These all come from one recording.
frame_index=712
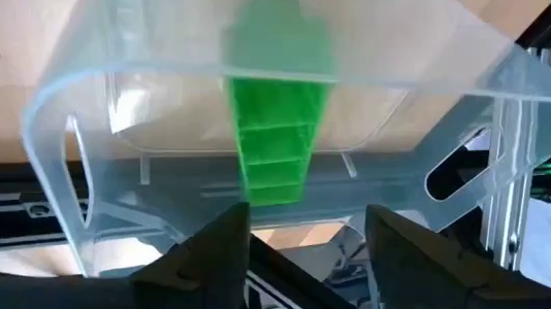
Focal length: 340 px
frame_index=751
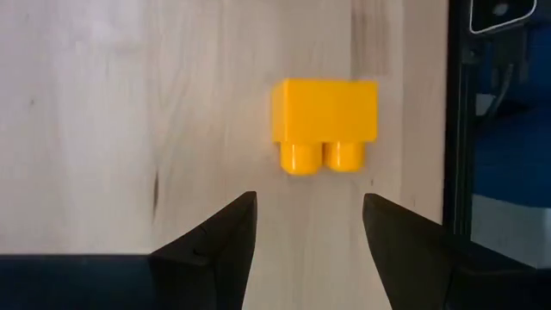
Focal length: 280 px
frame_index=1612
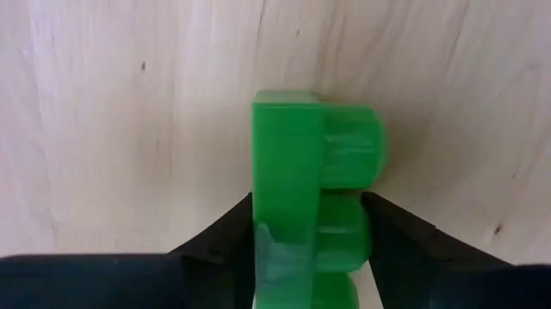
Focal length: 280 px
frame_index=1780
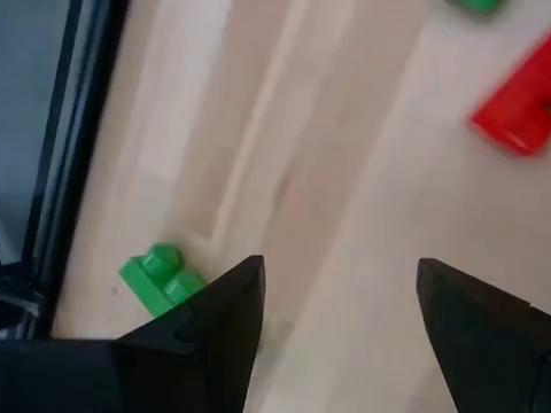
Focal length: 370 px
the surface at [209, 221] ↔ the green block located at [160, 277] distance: 2.3 inches
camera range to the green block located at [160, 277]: 11.9 inches
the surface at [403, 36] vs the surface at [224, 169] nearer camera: the surface at [403, 36]
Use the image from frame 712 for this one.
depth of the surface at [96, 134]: 7.0 inches
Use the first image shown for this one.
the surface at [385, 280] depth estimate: 3.5 inches
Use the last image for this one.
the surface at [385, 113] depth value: 9.5 inches
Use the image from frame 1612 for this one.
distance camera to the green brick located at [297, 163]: 3.0 inches
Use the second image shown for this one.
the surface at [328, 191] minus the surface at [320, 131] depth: 1.6 inches
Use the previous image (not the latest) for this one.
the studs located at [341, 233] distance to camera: 3.3 inches
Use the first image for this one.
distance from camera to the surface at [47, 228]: 8.7 inches
